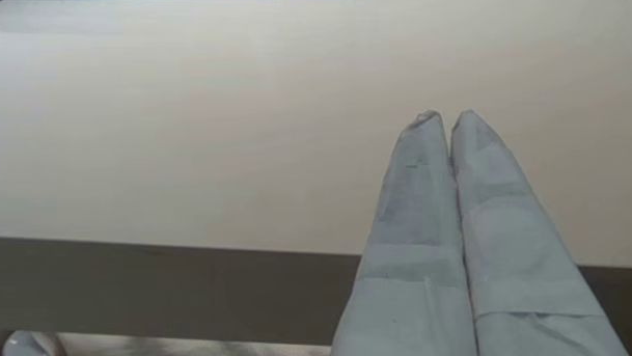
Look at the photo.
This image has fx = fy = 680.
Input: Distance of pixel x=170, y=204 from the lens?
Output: 15.8 inches.
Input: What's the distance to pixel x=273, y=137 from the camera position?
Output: 17.5 inches.
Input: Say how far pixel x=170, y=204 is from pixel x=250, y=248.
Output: 2.4 inches.
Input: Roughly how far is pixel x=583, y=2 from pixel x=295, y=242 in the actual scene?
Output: 14.5 inches.
